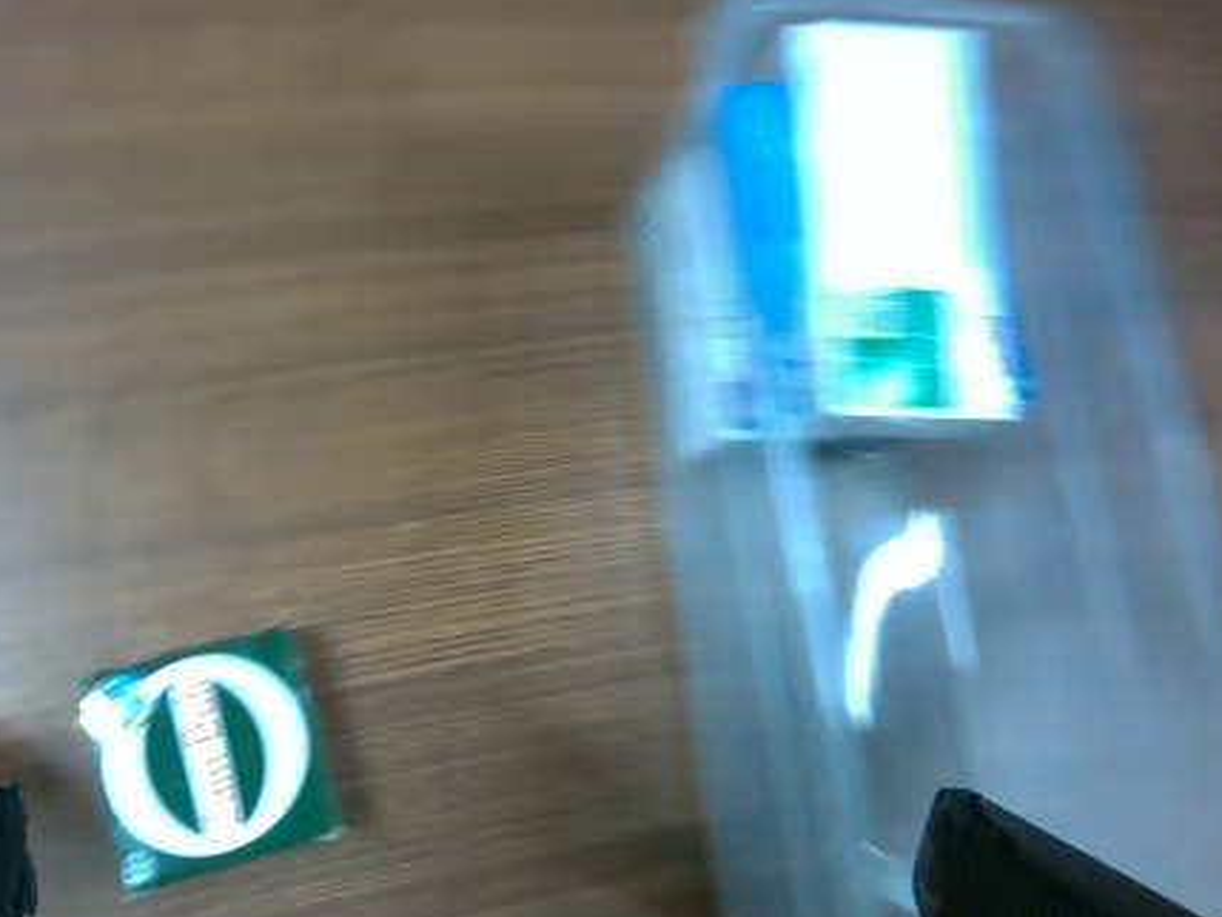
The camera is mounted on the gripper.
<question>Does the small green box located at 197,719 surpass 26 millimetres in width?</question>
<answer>yes</answer>
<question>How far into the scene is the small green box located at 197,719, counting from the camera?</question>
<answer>I'd estimate 0.268 metres.</answer>
